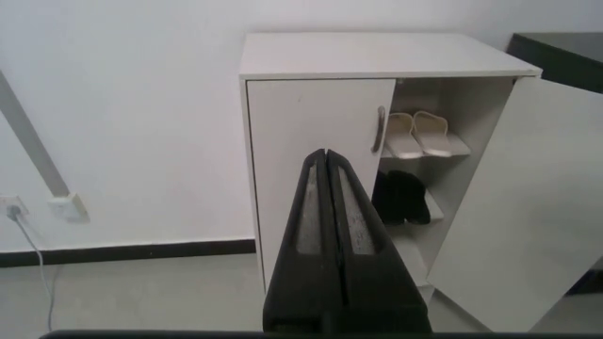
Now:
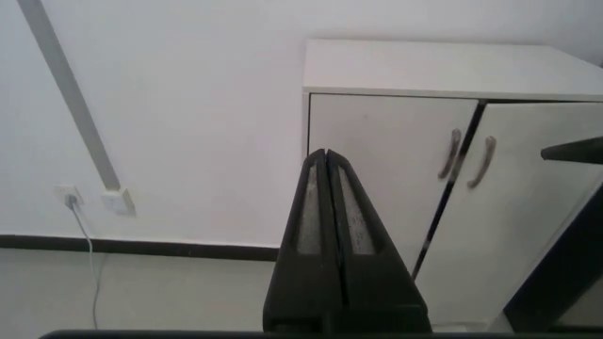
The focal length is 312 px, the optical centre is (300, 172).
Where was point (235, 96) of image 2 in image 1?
[181, 92]
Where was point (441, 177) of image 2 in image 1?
[374, 151]
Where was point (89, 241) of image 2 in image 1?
[39, 253]
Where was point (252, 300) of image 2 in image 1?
[216, 295]
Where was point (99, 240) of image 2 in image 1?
[50, 251]
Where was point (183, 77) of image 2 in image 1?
[126, 75]
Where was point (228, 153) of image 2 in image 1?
[180, 150]
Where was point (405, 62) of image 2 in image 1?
[335, 50]
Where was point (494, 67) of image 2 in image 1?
[414, 51]
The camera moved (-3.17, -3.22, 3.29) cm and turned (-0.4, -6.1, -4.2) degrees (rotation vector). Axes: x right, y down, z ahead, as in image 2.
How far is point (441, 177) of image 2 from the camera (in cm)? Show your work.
Match in image 1: (374, 151)
Lens distortion: small
Without the rotation = (374, 151) rotated by (0.4, 6.1, 4.2) degrees = (412, 155)
Disparity in x = 412 - 441 = -29 px
Pixels from centre = 412 - 300 = 112 px
Depth = (focal length · move right - pixels from centre · move ahead) / disparity = (312 · (-3.17) - 112 · 3.29) / (-29) = (-989.04 - 368.48) / (-29) = -1357.52 / (-29) = 46.8 cm
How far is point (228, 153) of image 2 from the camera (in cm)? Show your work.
Match in image 1: (180, 150)
Lens distortion: small
Without the rotation = (180, 150) rotated by (0.4, 6.1, 4.2) degrees = (219, 141)
Disparity in y = 141 - 153 = -12 px
Pixels from centre = 141 - 172 = -31 px
Depth = (focal length · move down - pixels from centre · move ahead) / disparity = (312 · (-3.22) - (-31) · 3.29) / (-12) = (-1004.64 - (-101.99)) / (-12) = -902.65 / (-12) = 75.2 cm
